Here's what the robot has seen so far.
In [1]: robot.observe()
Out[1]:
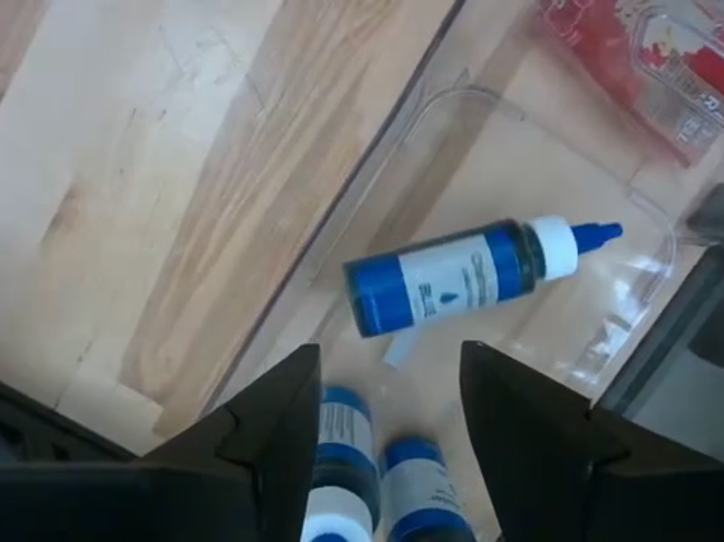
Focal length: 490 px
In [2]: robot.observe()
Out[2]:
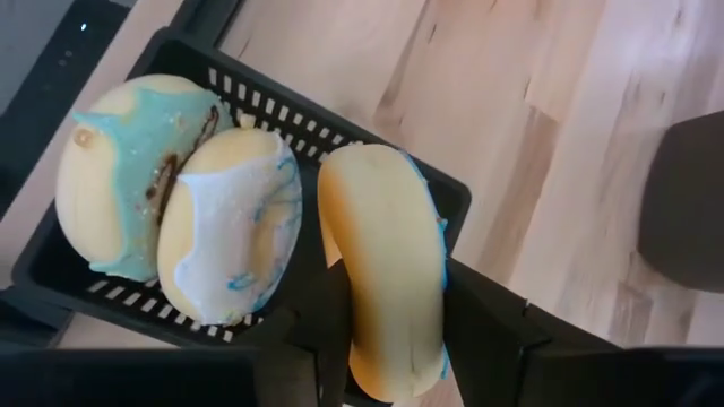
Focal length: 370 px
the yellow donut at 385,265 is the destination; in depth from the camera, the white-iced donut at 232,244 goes closer
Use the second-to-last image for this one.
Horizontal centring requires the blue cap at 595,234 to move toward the left.
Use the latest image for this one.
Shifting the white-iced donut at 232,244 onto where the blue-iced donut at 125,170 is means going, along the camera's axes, 2.8 cm left, 2.5 cm up and 1.6 cm back.
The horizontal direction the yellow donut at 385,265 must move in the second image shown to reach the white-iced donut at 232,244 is left.
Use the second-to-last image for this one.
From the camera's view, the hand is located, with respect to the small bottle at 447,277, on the left.
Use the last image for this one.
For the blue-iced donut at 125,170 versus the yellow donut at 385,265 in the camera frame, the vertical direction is up.
